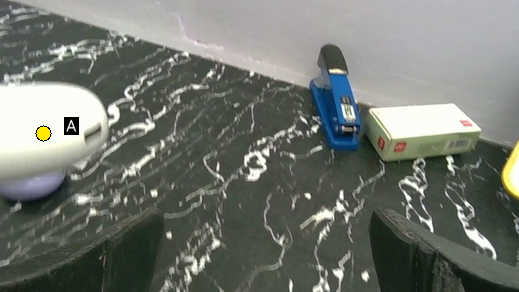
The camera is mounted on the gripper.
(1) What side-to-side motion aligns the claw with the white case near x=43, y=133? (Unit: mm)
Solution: left by 62 mm
